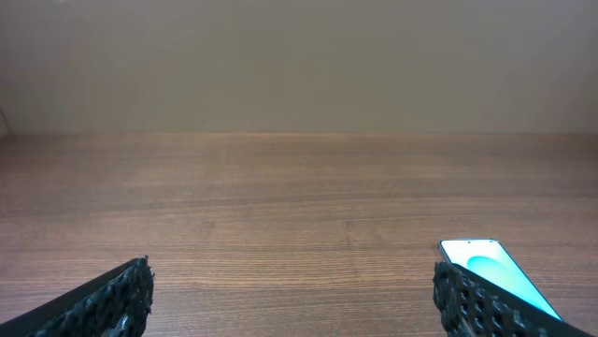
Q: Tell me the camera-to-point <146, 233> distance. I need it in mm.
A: approximately 361 millimetres
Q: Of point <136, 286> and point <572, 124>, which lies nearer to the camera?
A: point <136, 286>
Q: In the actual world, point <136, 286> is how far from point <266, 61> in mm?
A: approximately 525 millimetres
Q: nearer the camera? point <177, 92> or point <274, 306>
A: point <274, 306>
